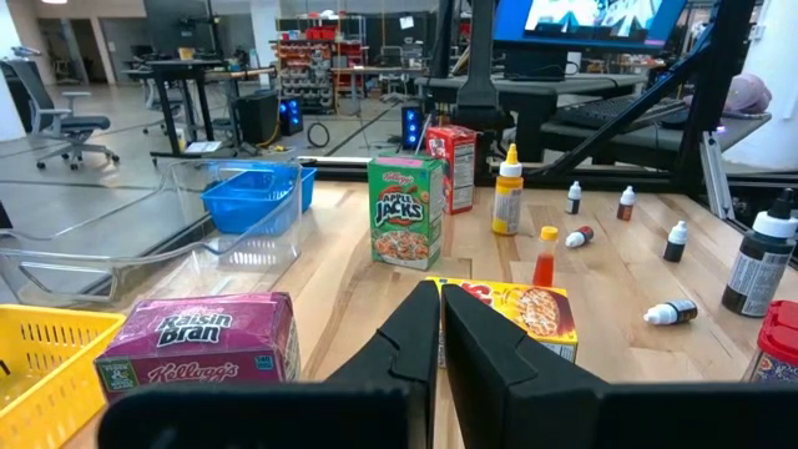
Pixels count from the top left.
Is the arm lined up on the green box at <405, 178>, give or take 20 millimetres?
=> no
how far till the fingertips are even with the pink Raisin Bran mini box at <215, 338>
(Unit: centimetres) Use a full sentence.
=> Along where the gripper points, the separation between its tips and the pink Raisin Bran mini box at <215, 338> is 5.3 centimetres.
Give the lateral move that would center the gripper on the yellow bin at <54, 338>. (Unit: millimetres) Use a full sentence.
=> Laterally, the yellow bin at <54, 338> lies away from the gripper tips by 298 millimetres left.
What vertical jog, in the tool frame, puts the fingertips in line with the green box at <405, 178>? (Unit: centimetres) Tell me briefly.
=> Move 4.7 centimetres down.
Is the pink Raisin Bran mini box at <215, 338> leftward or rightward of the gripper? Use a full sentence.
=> The pink Raisin Bran mini box at <215, 338> lies to the gripper's left.
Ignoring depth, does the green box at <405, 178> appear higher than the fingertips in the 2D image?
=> Yes.
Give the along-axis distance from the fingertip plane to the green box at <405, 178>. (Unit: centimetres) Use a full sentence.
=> For the fingertips to be even with the green box at <405, 178>, the arm must advance 34.8 centimetres.
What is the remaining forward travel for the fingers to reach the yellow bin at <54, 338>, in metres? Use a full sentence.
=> The yellow bin at <54, 338> lies ahead of the gripper tips, along the gripper axis, by 0.180 metres.
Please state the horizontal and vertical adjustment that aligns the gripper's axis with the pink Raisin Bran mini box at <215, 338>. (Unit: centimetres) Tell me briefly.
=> Shift 9.3 centimetres left and 5.1 centimetres down.
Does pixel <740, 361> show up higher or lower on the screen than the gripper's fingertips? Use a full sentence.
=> In the frame, pixel <740, 361> appears lower than the gripper's fingertips.
